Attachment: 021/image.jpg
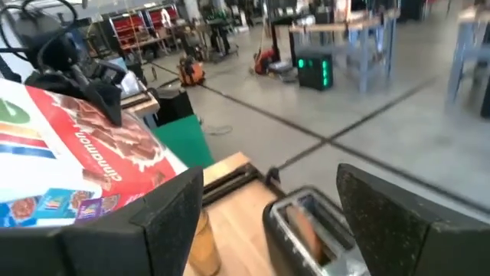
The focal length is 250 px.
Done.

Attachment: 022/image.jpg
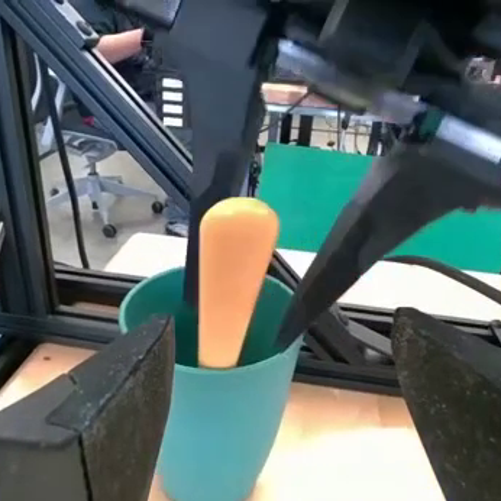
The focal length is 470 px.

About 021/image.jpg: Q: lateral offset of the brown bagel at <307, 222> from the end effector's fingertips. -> 10.1 centimeters to the right.
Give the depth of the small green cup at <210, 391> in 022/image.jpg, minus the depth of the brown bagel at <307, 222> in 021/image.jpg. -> -25.9 centimeters.
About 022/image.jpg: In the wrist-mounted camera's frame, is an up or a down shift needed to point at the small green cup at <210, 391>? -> Down.
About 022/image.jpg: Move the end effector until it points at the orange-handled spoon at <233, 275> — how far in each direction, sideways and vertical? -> 1.0 centimeters to the left, then 0.6 centimeters up.
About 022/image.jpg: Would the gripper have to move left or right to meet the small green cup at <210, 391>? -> Left.
